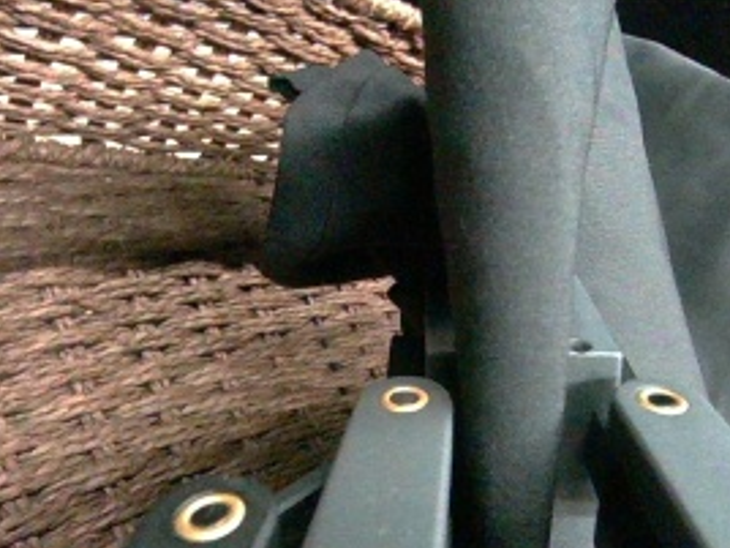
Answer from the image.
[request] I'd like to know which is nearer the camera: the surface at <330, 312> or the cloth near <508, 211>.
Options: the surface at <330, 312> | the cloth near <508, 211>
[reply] the cloth near <508, 211>
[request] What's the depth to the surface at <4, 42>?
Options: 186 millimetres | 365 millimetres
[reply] 186 millimetres
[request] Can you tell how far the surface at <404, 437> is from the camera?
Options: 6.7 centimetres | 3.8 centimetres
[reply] 6.7 centimetres
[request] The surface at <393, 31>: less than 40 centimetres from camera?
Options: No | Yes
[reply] Yes
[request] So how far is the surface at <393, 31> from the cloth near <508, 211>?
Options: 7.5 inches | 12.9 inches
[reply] 7.5 inches
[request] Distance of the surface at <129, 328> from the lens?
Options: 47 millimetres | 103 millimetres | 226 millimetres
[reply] 226 millimetres
